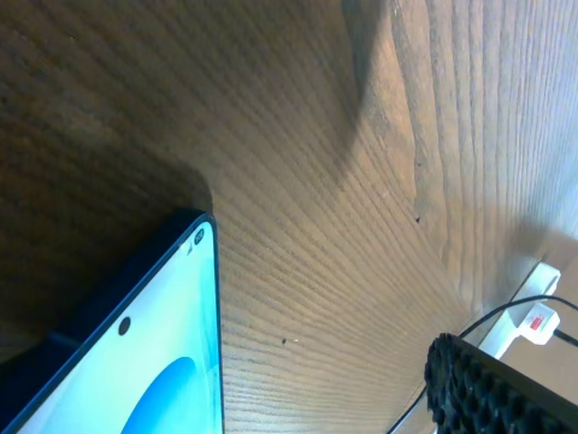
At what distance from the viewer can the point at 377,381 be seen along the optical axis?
0.30m

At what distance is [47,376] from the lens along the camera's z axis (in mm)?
70

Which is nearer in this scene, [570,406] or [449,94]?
[570,406]

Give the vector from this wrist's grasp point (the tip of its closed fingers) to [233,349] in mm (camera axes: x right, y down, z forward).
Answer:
(-12, 14, 47)

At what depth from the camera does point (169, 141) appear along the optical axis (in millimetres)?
85

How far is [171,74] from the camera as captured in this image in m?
0.08

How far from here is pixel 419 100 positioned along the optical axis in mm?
151

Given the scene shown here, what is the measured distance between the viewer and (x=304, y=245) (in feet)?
0.47

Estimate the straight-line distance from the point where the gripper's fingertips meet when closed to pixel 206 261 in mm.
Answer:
26

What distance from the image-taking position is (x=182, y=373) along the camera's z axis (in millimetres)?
99

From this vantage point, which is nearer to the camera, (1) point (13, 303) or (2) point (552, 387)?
(1) point (13, 303)

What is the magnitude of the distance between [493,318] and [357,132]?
51.8 centimetres

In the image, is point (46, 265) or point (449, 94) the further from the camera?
point (449, 94)

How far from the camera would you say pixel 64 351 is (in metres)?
0.07

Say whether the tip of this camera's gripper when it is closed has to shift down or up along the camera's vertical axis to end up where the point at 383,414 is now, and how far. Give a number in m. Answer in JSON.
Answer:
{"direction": "down", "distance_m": 0.149}

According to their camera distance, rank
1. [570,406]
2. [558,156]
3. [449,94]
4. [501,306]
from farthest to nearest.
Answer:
[501,306] → [558,156] → [449,94] → [570,406]

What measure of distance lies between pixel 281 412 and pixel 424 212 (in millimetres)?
127

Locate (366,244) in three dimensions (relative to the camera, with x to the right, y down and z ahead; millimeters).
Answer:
(34, 12, 177)

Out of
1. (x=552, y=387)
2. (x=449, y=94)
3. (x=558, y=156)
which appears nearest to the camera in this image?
(x=449, y=94)

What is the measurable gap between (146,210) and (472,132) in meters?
0.17

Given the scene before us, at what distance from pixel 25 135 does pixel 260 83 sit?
0.174 feet

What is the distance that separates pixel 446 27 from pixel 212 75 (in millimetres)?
97

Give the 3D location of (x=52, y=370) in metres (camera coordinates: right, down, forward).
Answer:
(-0.045, 0.029, 0.070)

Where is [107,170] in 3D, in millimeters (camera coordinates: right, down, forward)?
(-37, -10, 78)

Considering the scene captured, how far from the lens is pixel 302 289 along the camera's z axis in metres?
0.16

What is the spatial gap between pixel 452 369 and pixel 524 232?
38.4cm

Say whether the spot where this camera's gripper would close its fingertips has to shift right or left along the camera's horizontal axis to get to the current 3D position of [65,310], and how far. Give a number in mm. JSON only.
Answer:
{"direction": "left", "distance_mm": 42}
